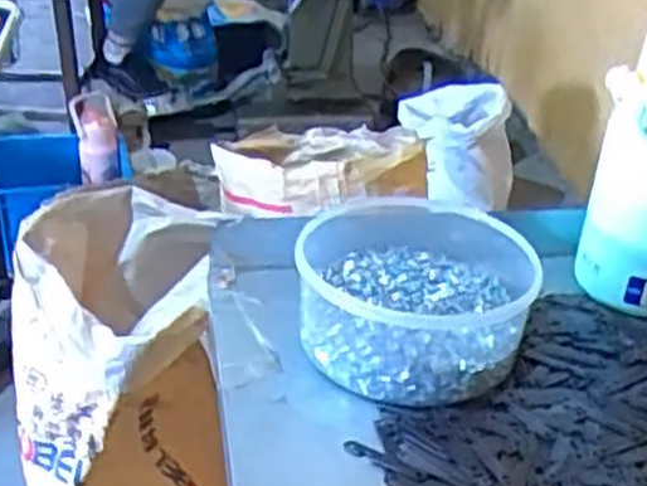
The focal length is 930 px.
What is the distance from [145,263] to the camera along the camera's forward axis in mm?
1348

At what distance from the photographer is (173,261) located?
4.392 feet

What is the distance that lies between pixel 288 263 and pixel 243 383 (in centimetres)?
13.8

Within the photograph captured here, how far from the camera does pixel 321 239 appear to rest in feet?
2.048

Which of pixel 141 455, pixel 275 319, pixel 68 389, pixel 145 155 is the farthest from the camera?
pixel 145 155

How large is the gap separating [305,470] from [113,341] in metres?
0.605

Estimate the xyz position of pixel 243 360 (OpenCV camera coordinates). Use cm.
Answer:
(-4.9, 7.3, 57.6)

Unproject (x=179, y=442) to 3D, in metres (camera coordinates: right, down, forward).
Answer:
(-0.220, 0.305, 1.416)

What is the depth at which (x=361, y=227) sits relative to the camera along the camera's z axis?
2.089ft

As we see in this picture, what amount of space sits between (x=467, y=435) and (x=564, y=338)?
0.448 feet

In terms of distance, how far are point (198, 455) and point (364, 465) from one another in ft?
3.218

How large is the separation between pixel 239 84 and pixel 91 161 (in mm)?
622

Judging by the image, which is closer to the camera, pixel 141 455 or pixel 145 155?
pixel 141 455

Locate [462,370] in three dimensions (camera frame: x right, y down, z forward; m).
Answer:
(0.082, 0.075, 0.536)

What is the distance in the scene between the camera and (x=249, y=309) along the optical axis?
0.625 m

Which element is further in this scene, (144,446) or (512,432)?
(144,446)

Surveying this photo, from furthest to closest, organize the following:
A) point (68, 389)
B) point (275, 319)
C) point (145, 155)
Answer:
point (145, 155) → point (68, 389) → point (275, 319)

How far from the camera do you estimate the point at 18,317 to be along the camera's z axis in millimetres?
1142

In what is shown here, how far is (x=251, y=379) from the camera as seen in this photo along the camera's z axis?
0.560 m

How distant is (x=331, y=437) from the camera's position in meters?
0.519

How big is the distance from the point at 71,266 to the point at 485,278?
71.0 cm

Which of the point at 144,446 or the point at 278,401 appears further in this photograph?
the point at 144,446

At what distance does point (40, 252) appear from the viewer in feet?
3.901
